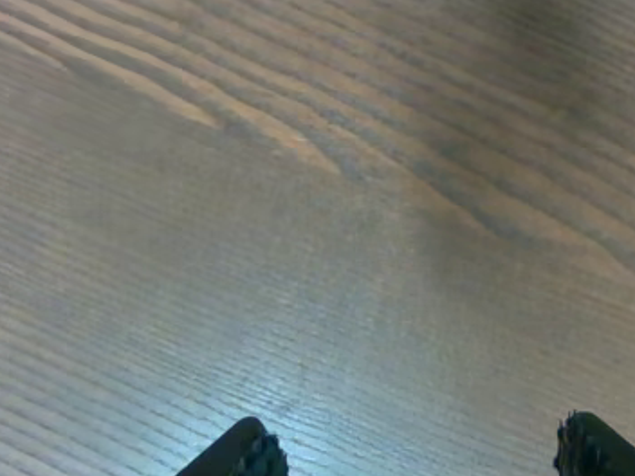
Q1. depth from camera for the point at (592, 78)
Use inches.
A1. The camera is 10.6 inches from the point at (592, 78).

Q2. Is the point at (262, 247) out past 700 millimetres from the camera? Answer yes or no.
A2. no

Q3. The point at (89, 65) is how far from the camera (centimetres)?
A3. Approximately 29.5 centimetres.

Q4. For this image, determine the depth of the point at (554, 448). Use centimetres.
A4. The depth is 25.5 centimetres.

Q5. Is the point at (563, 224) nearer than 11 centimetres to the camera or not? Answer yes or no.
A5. no

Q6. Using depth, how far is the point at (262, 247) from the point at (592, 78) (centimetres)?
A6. Approximately 17.9 centimetres.

